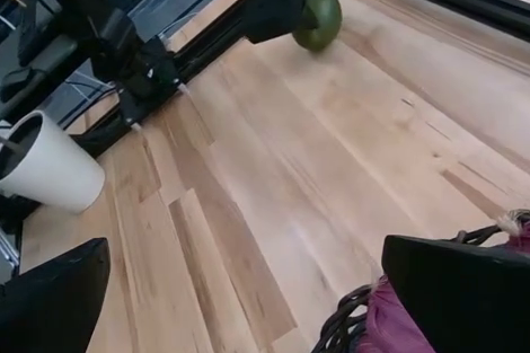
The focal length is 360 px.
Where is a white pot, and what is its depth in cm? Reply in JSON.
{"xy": [45, 165], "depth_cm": 52.5}
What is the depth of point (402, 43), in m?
0.416
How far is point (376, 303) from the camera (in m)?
0.166
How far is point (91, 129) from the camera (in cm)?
69.9
